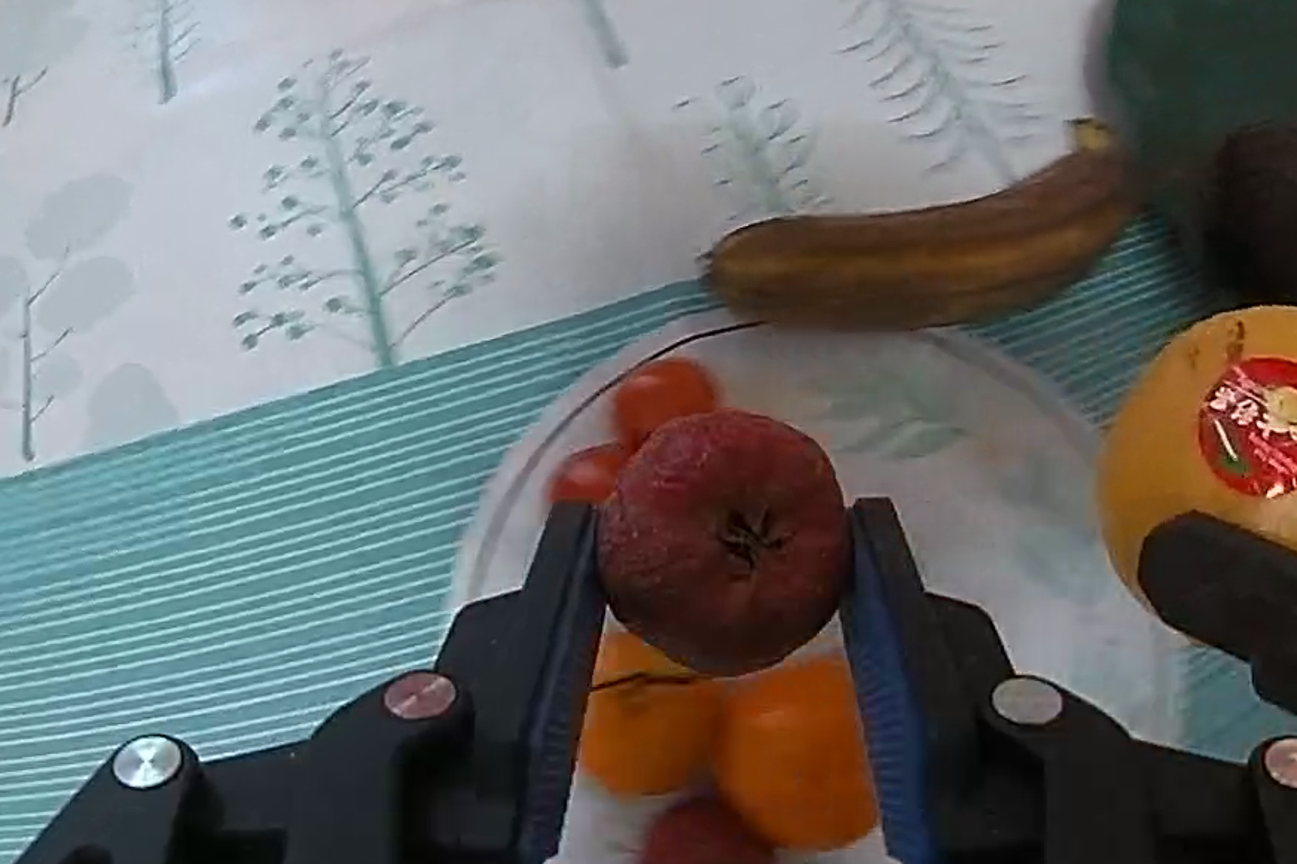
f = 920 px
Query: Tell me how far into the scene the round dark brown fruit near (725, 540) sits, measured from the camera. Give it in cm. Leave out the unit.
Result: 10.4
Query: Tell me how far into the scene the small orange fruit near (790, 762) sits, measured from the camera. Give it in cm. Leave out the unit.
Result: 17.6
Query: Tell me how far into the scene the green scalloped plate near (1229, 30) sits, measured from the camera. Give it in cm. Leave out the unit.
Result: 33.1
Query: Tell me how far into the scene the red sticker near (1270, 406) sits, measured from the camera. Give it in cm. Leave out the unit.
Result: 10.8
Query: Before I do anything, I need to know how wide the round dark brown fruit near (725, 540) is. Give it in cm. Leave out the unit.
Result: 3.1
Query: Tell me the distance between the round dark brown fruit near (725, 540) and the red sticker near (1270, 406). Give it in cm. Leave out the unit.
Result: 7.6
